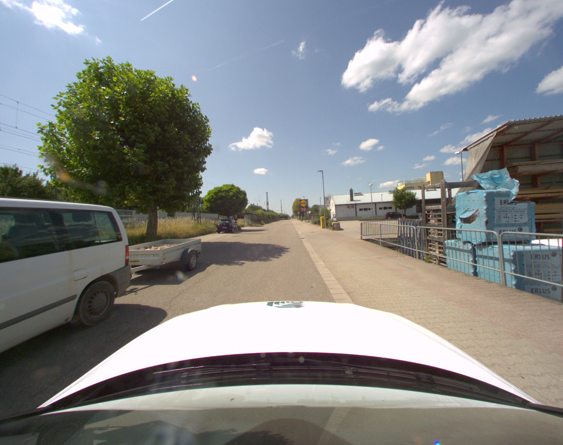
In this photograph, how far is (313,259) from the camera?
7984 mm

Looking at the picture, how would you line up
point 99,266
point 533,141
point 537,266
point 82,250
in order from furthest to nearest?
point 533,141 → point 537,266 → point 99,266 → point 82,250

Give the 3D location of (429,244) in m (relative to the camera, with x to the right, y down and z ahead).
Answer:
(4.80, 0.70, 7.27)

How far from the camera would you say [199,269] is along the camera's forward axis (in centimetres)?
677

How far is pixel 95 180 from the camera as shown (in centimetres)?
955

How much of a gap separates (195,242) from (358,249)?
6474 millimetres

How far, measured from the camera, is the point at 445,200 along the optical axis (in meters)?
6.70

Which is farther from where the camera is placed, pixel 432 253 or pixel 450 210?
pixel 432 253

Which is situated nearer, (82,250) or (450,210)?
(82,250)

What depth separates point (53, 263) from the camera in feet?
9.09

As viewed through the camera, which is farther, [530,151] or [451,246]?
[530,151]

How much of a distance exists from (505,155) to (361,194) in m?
55.2

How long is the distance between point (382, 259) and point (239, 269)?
15.2ft

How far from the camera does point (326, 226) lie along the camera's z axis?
24878 millimetres

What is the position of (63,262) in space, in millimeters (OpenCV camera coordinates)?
(-2789, 503, 2879)

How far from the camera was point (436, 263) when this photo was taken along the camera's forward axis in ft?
21.0

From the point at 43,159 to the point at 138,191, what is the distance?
5.07 metres

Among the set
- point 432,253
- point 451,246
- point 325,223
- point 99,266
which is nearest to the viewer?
point 99,266

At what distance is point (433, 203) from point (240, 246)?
8709 millimetres

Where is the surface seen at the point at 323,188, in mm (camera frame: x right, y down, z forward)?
(4658, -3693, 24708)

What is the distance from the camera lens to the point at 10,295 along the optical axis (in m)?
2.33

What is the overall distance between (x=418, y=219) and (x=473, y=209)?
332 centimetres

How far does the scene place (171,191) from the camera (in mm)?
12320
